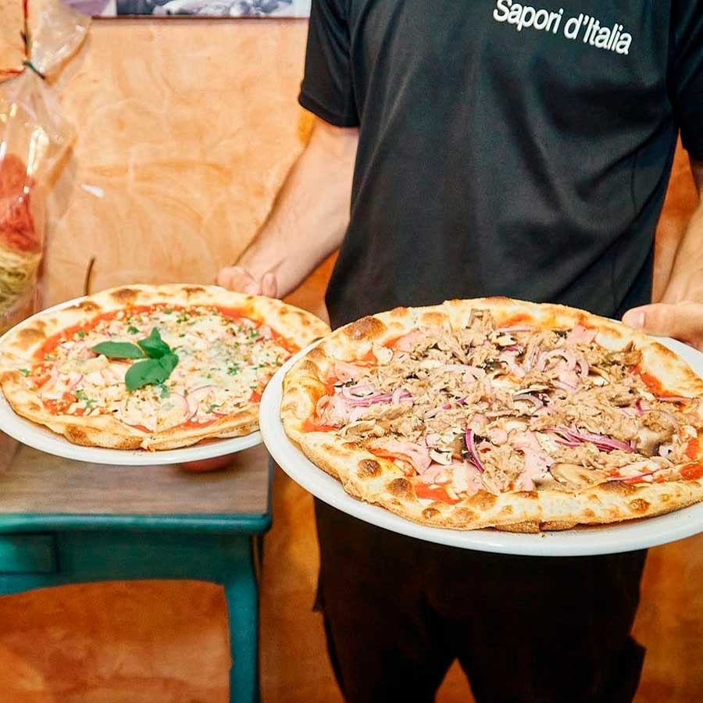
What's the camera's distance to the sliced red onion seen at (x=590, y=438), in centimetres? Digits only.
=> 95.6
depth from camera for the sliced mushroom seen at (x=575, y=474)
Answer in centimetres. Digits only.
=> 91.4
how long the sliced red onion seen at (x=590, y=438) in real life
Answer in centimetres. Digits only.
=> 6.4
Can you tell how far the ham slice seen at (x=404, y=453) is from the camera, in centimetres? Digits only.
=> 94.8
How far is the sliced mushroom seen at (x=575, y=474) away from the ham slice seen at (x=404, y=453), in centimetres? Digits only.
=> 11.7
